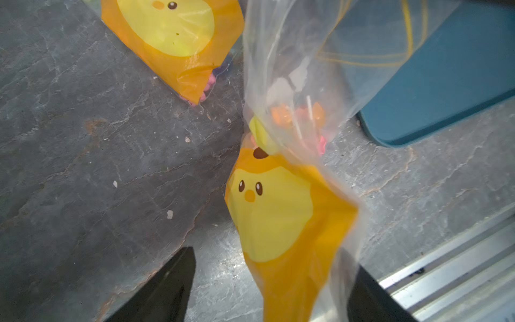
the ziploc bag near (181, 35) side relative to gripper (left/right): Left
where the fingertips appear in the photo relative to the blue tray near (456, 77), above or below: Below
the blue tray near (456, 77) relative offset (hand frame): Right by 24.0 cm, then up by 6.9 cm, then forward by 17.3 cm
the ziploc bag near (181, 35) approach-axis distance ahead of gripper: 11.8 cm
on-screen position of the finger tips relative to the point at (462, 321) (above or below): Above
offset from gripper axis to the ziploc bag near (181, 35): Left by 6.7 cm, then up by 10.5 cm
